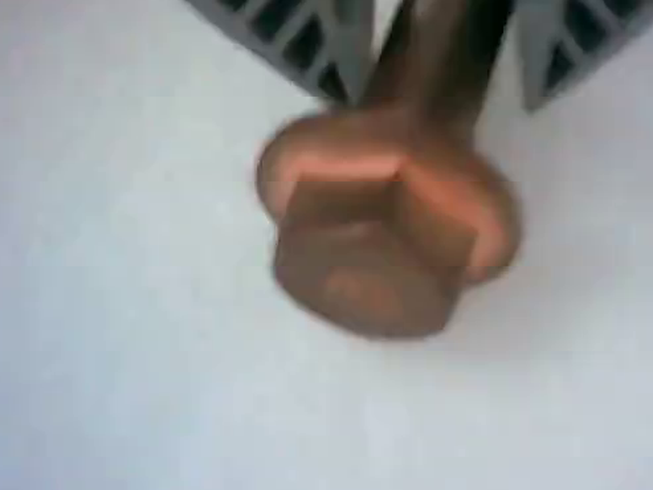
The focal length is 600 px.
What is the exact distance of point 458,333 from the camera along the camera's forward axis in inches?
5.71

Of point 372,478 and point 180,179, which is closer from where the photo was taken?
point 180,179

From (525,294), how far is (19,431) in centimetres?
12.2

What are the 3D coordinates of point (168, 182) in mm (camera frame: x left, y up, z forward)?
(30, 12, 114)

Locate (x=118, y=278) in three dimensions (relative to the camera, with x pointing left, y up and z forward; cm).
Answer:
(4.3, -0.7, 12.3)

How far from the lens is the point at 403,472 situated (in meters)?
0.169

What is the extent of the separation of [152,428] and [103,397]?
0.049ft

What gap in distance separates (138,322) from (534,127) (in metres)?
0.091

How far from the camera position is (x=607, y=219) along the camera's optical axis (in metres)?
0.133

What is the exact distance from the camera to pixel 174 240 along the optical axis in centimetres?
12.1

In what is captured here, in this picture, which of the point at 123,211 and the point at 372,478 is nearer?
the point at 123,211

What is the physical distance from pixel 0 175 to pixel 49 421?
0.208 ft

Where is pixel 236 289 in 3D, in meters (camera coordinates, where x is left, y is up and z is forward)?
(0.019, -0.010, 0.129)

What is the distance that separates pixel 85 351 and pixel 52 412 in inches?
0.79

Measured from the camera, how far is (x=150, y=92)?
104mm

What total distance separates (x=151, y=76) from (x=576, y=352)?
0.393 ft

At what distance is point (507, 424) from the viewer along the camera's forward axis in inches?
6.49

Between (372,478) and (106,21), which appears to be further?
(372,478)

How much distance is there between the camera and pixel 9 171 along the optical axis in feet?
0.354

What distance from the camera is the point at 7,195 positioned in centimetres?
11.0

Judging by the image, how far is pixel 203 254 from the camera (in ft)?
0.405
